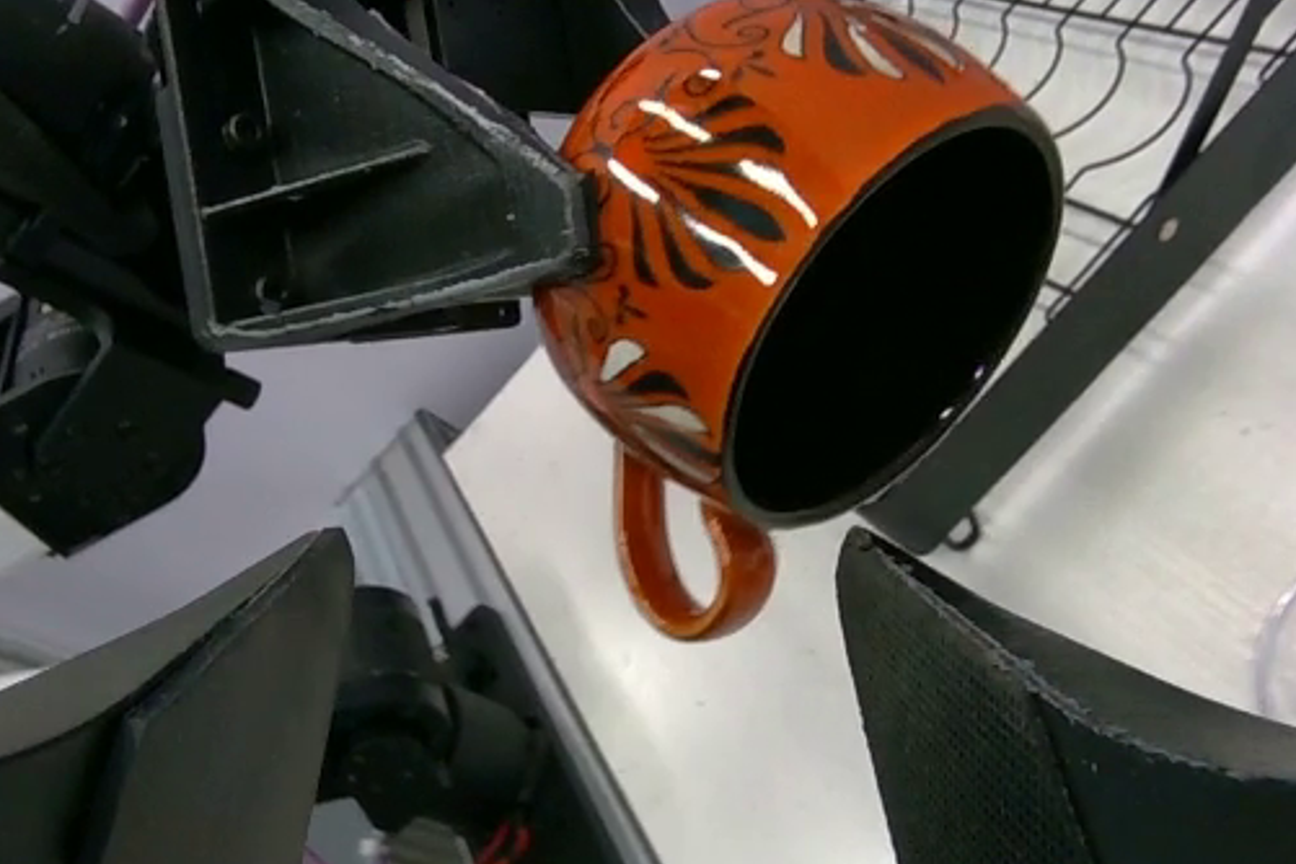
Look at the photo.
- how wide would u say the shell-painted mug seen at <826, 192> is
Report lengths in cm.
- Approximately 7.5 cm.
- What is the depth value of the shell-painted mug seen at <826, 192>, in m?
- Roughly 0.129 m from the viewpoint.
